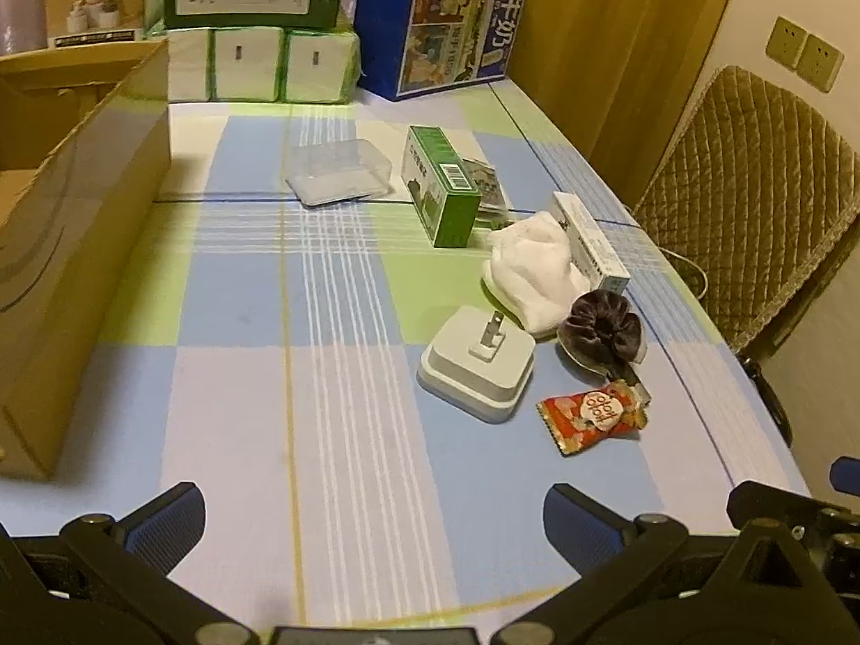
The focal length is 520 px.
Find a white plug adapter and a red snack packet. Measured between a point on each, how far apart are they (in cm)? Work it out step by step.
White plug adapter: at (477, 363), depth ≈ 30.3 cm
Red snack packet: at (593, 416), depth ≈ 30.8 cm
Gap in the image plane ≈ 8.5 cm
Depth gap = 30.8 - 30.3 = 0.5 cm
Total distance = sqrt(gap in the image plane^2 + depth gap^2) = sqrt(8.5^2 + 0.5^2) = 8.5 cm
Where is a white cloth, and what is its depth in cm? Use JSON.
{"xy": [533, 272], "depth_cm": 36.3}
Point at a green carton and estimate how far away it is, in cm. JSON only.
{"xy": [440, 186], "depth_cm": 39.6}
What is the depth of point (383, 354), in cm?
33.7
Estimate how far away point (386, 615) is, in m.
0.227
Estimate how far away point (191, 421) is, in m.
0.281
